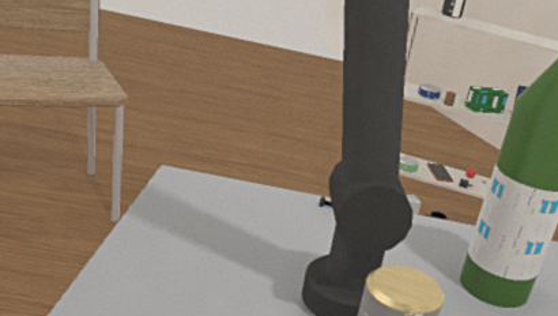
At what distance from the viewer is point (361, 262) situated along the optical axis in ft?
2.143

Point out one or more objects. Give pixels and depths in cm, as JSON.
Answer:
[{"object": "bottle", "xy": [532, 179], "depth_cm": 67.5}]

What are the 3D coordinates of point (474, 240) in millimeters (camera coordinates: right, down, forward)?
(228, 96, 750)

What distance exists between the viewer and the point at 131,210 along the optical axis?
82.7 cm

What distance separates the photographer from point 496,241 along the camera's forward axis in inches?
28.19

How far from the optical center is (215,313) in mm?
661

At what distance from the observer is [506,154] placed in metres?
0.696

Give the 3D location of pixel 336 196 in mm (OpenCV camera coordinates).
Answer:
(56, 37, 639)

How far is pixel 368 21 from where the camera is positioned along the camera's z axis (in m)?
0.560

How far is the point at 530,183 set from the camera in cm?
67.7

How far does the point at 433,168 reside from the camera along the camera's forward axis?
2.552 meters
